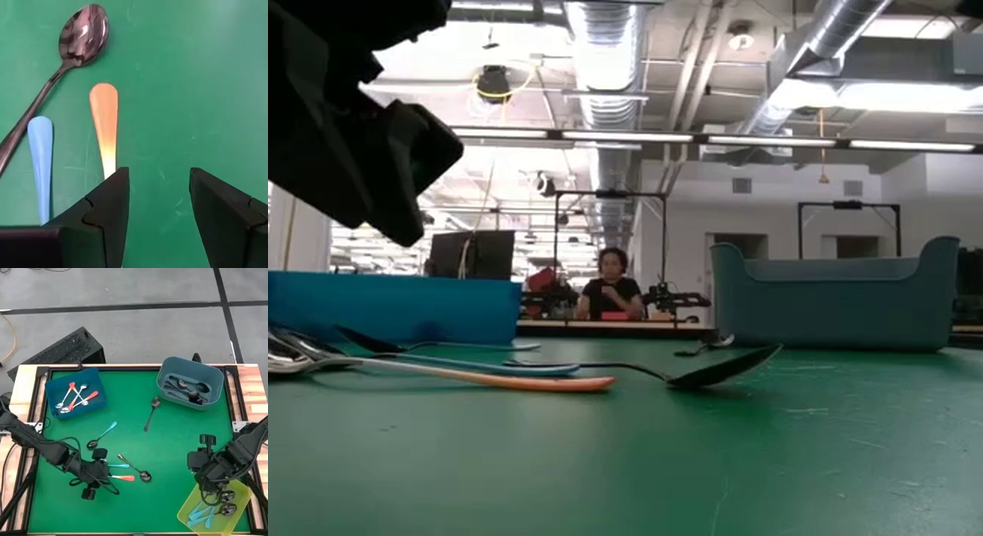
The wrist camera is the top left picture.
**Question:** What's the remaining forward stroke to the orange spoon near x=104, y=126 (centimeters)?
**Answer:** Moving straight along its axis, the tool tip reaches the level of the orange spoon near x=104, y=126 after 7.6 centimeters.

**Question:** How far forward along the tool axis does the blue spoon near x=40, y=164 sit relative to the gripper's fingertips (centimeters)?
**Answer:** To be level with the blue spoon near x=40, y=164, the gripper must still advance 5.3 centimeters.

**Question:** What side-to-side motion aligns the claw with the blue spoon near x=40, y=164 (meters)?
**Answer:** The off-center distance of the blue spoon near x=40, y=164 from the gripper centerline is 0.078 meters to the left.

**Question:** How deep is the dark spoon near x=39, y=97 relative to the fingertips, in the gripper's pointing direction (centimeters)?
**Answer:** The fingertips would draw level with the dark spoon near x=39, y=97 after a forward move of 8.5 centimeters.

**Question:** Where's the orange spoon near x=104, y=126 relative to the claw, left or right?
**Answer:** Compared with the jaws, the orange spoon near x=104, y=126 is off to the left.

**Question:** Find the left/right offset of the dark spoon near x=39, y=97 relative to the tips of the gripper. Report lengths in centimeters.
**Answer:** The arm's lateral step to align the jaws with the dark spoon near x=39, y=97 is 8.5 centimeters to the left.

